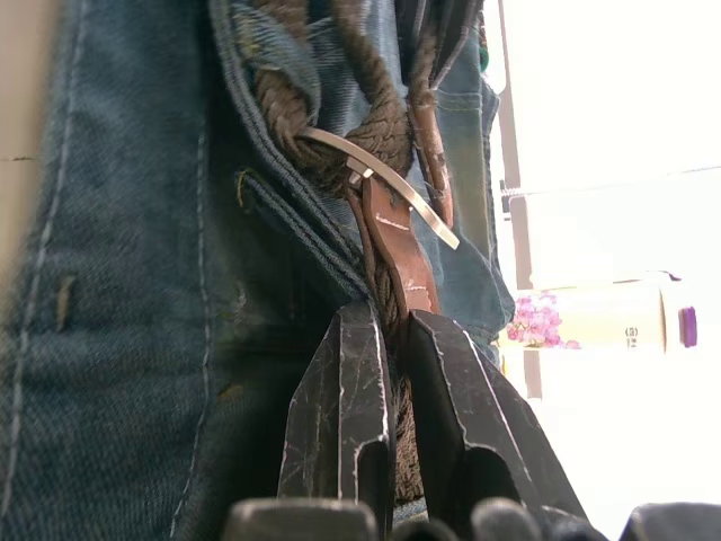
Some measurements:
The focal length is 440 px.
Prompt: How far off is point [134, 176] from whoever took this picture?
Response: Around 8.3 cm

Prompt: Looking at this photo, would you say the buckle at [383, 180] is nearer to the camera than point [122, 344]?
Response: No

Prompt: distance from camera to point [265, 71]?
Response: Around 9.5 cm

Prompt: Please report the distance between the lens and point [581, 46].
Response: Around 68.8 cm

